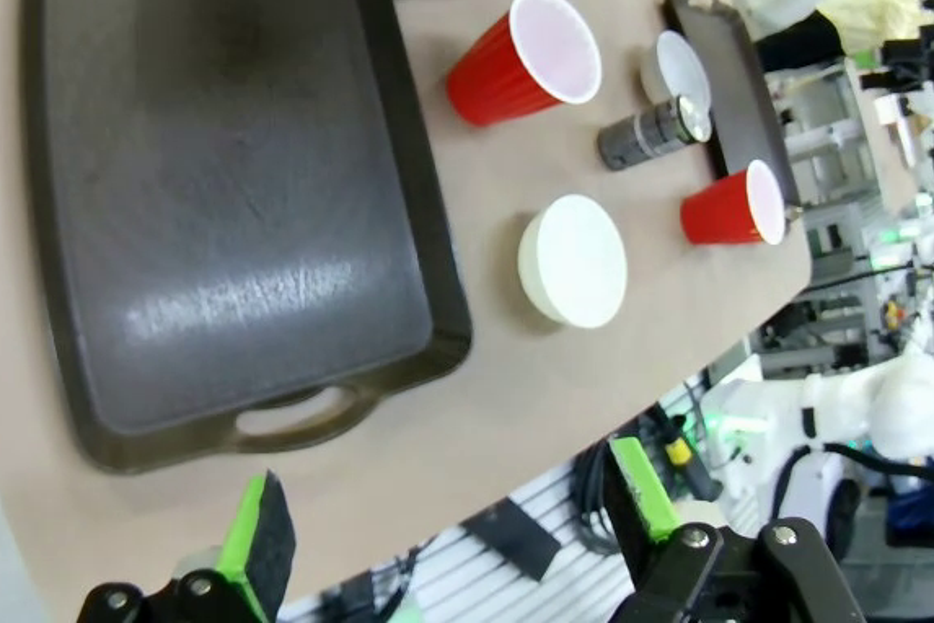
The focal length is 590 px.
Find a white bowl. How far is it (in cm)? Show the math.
Pixel: (572, 263)
Edges: (572, 194), (572, 325)
Span in pixels = 325 - 194 = 131 px
True span ≈ 11.8 cm
Depth = focal length * true span / span in pixels = 590 * 11.8 / 131 = 53.1 cm
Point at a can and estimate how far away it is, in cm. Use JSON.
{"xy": [674, 124], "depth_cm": 53.3}
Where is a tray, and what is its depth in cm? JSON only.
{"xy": [246, 255], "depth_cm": 38.3}
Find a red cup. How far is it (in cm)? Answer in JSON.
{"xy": [537, 61], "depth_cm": 45.2}
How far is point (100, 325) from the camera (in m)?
0.320
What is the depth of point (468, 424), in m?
0.467
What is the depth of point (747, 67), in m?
0.879
